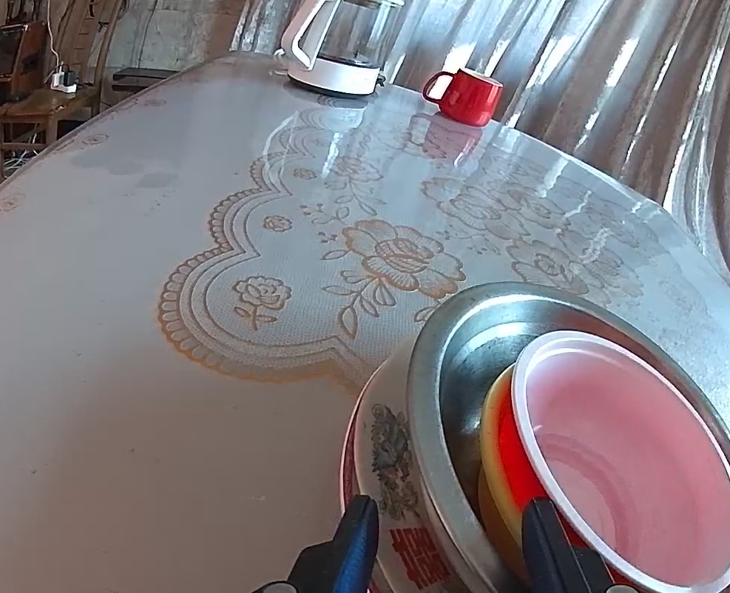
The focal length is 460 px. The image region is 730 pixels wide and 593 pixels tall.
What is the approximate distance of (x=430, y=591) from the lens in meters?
0.11

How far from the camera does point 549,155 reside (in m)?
0.75

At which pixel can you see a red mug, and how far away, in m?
(462,94), 0.673 m

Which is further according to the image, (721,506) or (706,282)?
(706,282)

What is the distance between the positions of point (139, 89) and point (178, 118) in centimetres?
149.9

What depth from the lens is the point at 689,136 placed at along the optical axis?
4.658ft

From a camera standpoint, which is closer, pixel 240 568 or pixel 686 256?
pixel 240 568

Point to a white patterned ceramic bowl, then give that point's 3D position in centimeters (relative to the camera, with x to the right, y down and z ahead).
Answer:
[407, 537], at (1.1, 7.2, 12.2)

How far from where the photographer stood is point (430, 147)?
54.0 centimetres

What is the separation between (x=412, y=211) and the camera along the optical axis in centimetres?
37.9

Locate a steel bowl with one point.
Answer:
(444,390)

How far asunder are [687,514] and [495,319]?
0.379ft

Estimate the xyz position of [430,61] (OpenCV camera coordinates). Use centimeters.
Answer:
(21.4, -95.3, 163.3)

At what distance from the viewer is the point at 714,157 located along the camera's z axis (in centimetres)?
148.7

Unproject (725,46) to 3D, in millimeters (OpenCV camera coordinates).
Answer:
(1358, -1155, 1226)

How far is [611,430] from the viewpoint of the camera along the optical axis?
168mm

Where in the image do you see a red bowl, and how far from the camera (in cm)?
[514,456], 11.5 cm

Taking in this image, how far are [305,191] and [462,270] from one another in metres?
0.14

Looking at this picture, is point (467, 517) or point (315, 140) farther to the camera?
point (315, 140)

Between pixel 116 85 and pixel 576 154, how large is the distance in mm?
1892

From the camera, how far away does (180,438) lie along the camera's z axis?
168 millimetres

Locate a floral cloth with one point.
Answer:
(155, 316)
